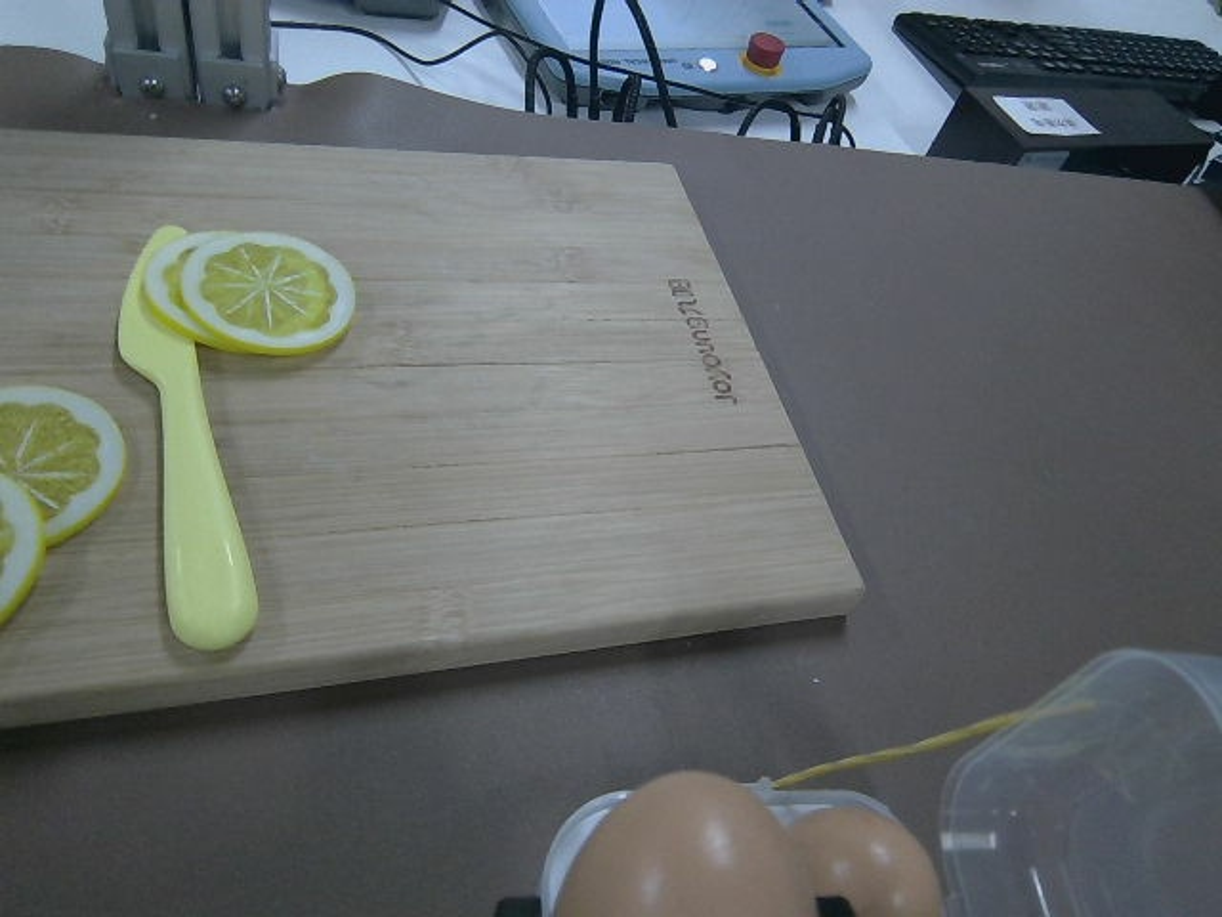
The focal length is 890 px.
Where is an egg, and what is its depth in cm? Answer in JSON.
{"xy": [690, 849], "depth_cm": 14.9}
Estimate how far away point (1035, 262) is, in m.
0.49
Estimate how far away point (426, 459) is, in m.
0.29
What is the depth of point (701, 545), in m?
0.30
